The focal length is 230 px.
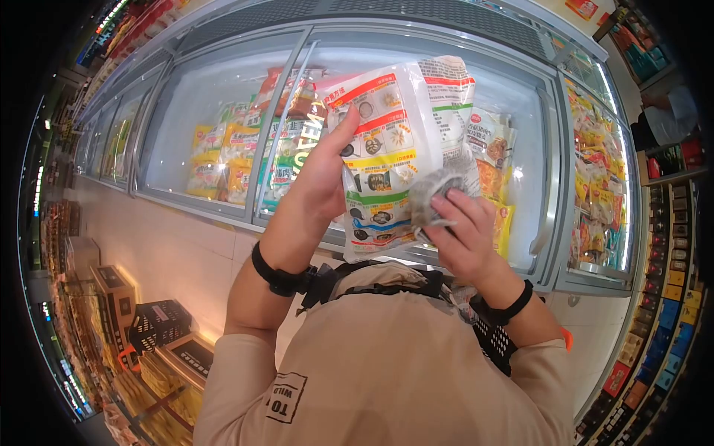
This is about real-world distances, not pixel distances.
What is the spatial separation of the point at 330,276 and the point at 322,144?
6.66 inches

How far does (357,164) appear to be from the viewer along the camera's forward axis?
0.229 m

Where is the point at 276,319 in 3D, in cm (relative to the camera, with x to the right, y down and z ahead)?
(-13.0, 13.0, 29.8)

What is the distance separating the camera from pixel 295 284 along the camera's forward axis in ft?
0.928

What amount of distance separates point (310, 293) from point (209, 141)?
902 millimetres

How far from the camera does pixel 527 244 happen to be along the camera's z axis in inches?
21.83

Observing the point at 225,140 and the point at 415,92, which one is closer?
the point at 415,92

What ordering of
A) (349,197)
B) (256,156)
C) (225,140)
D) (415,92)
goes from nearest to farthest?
1. (415,92)
2. (349,197)
3. (256,156)
4. (225,140)

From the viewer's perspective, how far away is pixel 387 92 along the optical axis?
7.59 inches

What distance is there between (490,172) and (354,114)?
742 millimetres

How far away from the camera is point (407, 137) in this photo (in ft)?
0.660

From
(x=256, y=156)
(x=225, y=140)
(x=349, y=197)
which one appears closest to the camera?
(x=349, y=197)

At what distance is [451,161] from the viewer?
22.3 cm

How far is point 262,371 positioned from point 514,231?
2.551 ft

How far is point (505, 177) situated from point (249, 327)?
919mm

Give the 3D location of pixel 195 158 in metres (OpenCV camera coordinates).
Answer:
(-0.756, -0.317, 0.772)

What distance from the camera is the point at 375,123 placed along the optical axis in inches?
8.48

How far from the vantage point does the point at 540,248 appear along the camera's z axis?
47.3 centimetres

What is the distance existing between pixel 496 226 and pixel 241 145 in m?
1.032

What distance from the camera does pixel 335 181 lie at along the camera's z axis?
0.246 metres

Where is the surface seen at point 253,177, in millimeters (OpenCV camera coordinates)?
(-290, -137, 533)

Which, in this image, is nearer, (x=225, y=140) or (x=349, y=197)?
(x=349, y=197)
